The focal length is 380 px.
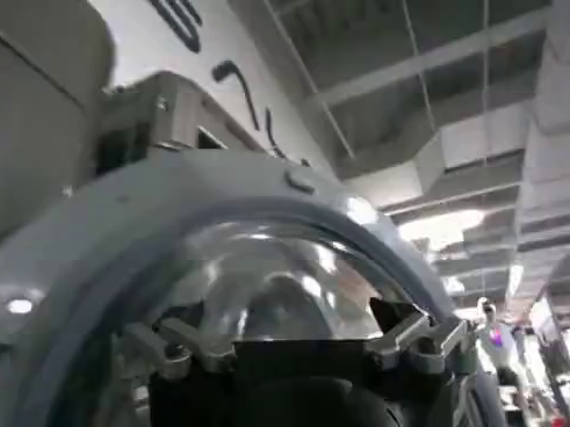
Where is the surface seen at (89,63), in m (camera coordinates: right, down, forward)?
(-0.220, -0.169, 0.421)

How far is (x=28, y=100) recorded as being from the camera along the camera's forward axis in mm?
342

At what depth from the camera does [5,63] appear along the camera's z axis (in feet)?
1.069

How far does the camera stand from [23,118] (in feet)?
1.100

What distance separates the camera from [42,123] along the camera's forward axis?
0.352 metres

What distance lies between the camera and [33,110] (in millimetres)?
345

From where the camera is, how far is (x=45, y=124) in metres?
0.356

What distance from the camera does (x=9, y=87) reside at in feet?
1.073

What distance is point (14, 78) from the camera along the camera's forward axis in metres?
0.332

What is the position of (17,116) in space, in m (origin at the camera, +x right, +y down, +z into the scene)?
(-0.238, -0.087, 0.331)

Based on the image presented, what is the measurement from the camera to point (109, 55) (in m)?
0.454

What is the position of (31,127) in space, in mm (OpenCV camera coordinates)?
(-233, -80, 342)
